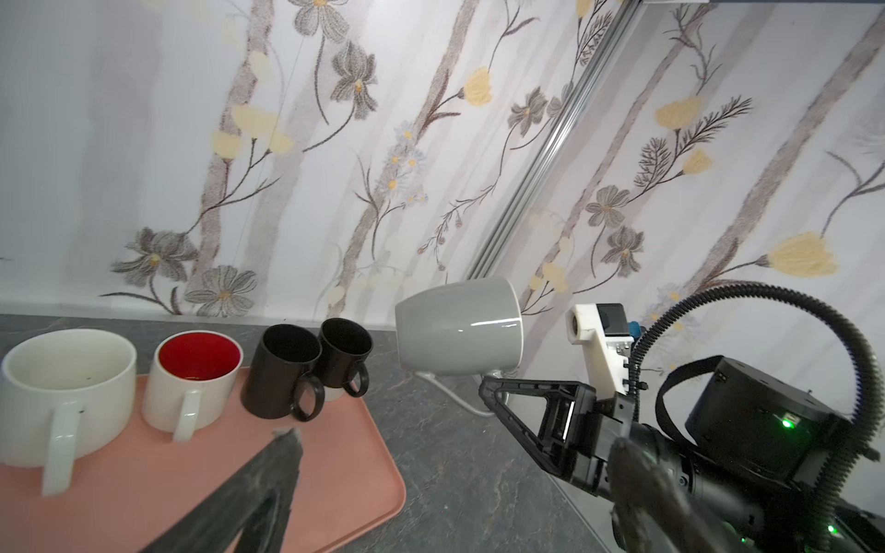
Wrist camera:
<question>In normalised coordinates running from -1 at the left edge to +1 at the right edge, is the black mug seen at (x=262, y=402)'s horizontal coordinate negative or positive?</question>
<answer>negative</answer>
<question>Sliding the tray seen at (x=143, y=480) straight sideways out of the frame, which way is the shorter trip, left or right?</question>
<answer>left</answer>
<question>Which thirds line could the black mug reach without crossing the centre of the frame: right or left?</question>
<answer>left</answer>
